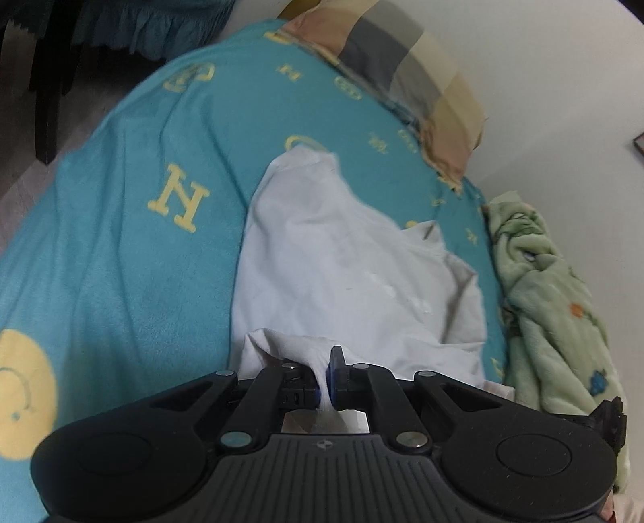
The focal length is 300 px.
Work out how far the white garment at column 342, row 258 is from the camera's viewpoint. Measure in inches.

9.8

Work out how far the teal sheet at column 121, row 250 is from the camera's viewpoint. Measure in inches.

6.3

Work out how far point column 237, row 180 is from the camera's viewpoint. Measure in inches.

9.7

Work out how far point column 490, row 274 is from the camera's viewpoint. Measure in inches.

26.2

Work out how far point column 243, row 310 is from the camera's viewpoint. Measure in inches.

7.4

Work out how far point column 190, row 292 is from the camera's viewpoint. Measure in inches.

7.1

